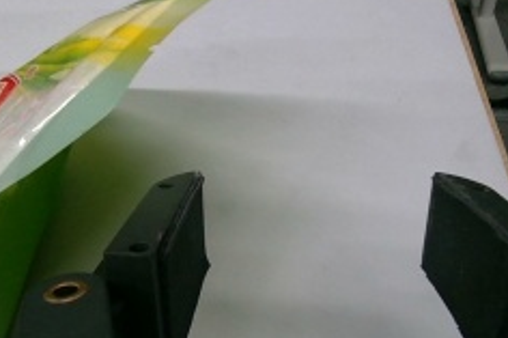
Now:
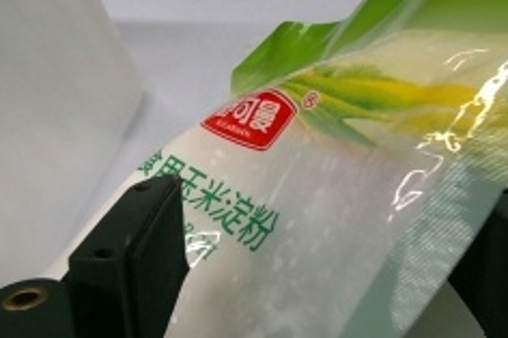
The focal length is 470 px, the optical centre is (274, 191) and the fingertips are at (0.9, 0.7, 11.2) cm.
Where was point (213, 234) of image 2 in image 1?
out of view
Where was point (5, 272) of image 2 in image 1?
out of view
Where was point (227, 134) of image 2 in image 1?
out of view
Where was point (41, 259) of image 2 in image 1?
out of view
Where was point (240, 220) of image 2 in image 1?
out of view
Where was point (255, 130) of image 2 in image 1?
out of view
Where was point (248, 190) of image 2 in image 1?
out of view
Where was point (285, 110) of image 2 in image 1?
[10, 85]
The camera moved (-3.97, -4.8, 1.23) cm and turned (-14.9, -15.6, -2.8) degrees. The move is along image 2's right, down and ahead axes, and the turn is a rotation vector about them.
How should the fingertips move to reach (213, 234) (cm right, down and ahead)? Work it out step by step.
In image 1: out of view, so can't triangulate
Depth ≈ 11.6 cm
Right of the camera = (x − centre x) × depth / focal length = (213 − 274) × 11.6 / 470 = -1.5 cm
Down from the camera = (y − centre y) × depth / focal length = (234 − 191) × 11.6 / 470 = 1.1 cm
Offset = (right, down, depth) − fingertips = (-1.5, 1.1, 11.6) − (0.9, 0.7, 11.2) = (-2.4, 0.4, 0.4) cm
Would closing now pinch that exact spot? maybe
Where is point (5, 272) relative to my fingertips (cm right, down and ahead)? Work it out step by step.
In image 1: out of view, so can't triangulate
Depth ≈ 16.6 cm
Right of the camera = (x − centre x) × depth / focal length = (5 − 274) × 16.6 / 470 = -9.5 cm
Down from the camera = (y − centre y) × depth / focal length = (272 − 191) × 16.6 / 470 = 2.9 cm
Offset = (right, down, depth) − fingertips = (-9.5, 2.9, 16.6) − (0.9, 0.7, 11.2) = (-10.4, 2.2, 5.4) cm
Would closing now pinch that exact spot? no
